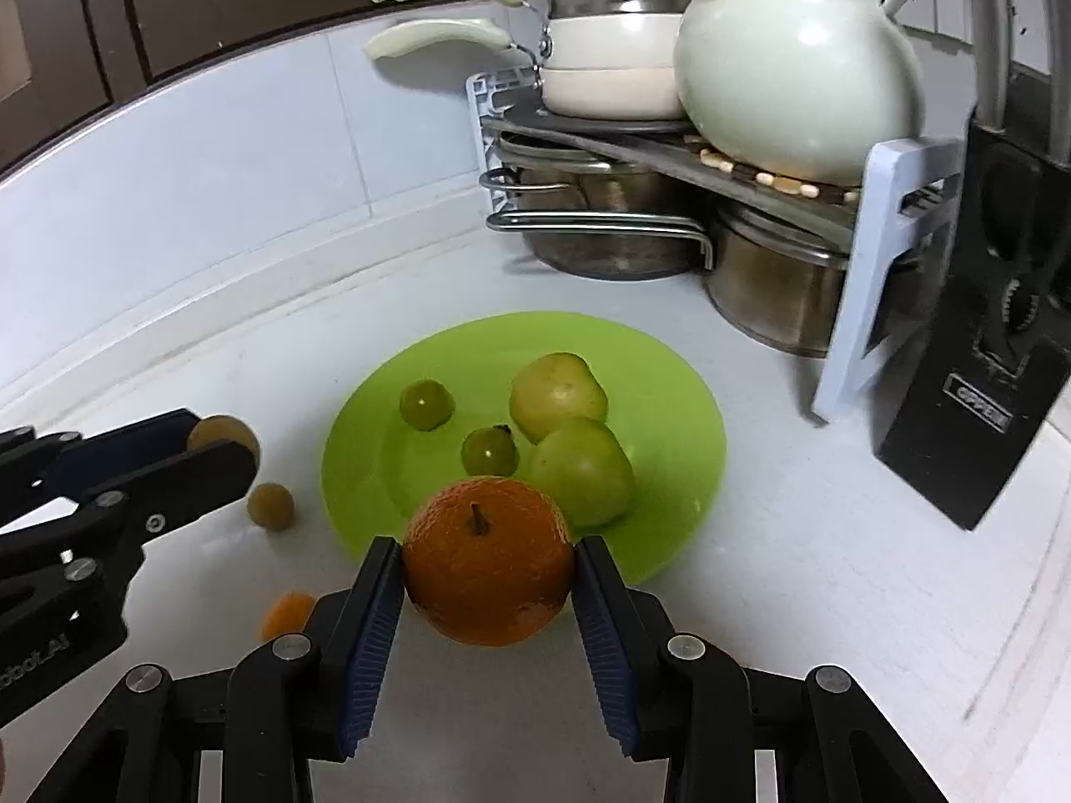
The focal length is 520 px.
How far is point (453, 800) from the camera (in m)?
0.158
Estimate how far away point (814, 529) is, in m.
0.219
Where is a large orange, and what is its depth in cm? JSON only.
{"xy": [486, 546], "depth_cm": 10.4}
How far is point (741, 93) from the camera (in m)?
0.201
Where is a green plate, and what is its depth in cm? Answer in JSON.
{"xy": [379, 468], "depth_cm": 28.2}
